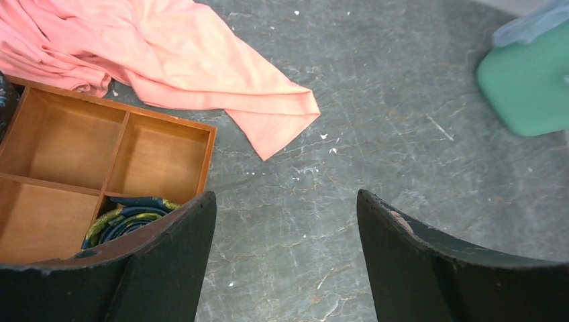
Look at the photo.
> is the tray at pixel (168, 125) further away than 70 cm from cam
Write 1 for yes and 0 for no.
0
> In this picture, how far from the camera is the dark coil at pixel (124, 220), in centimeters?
Somewhere near 26.3 cm.
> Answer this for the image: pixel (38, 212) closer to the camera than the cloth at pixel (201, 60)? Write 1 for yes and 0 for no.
1
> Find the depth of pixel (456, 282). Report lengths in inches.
2.4 in or so.
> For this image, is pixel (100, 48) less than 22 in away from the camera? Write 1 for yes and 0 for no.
1
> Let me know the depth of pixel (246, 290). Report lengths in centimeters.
Approximately 33.2 cm.
